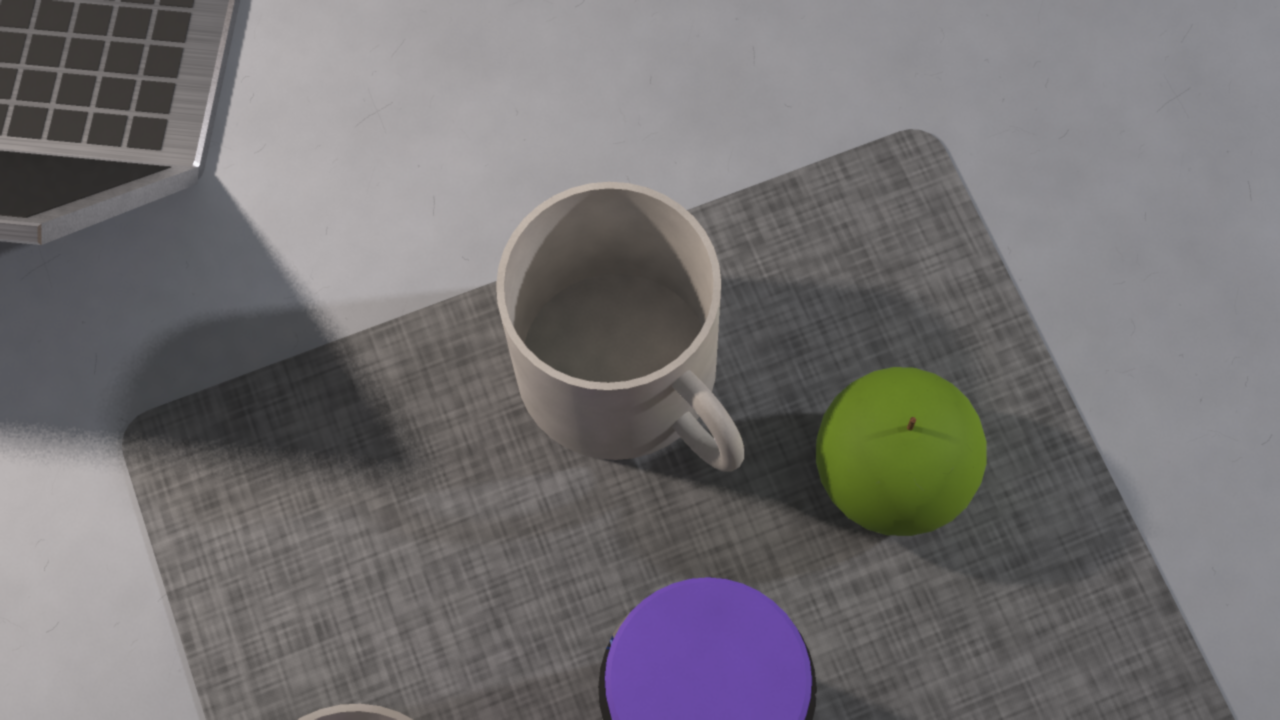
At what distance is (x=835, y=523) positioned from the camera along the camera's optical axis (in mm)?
792

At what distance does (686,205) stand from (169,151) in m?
0.241

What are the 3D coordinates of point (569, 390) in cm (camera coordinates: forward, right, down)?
(72.4, -2.8, 1.2)

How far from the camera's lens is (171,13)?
872mm

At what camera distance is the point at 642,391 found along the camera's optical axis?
0.723m

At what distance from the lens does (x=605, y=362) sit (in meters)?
0.815

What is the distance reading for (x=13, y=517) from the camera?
80.1 cm

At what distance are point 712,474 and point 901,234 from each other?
144mm

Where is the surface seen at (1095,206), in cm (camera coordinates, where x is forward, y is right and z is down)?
(84.2, 21.0, -7.1)

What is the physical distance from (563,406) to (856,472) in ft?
0.401

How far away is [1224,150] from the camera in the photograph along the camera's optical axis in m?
0.851

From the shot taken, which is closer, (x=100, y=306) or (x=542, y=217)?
(x=542, y=217)

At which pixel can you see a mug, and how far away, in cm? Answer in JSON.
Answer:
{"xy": [617, 320], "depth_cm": 82.2}

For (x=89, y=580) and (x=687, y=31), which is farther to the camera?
(x=687, y=31)

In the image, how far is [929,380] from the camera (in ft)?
2.471

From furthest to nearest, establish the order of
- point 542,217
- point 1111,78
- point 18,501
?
point 1111,78
point 18,501
point 542,217

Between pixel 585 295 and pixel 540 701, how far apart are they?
7.20 inches

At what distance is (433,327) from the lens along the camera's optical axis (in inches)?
32.54
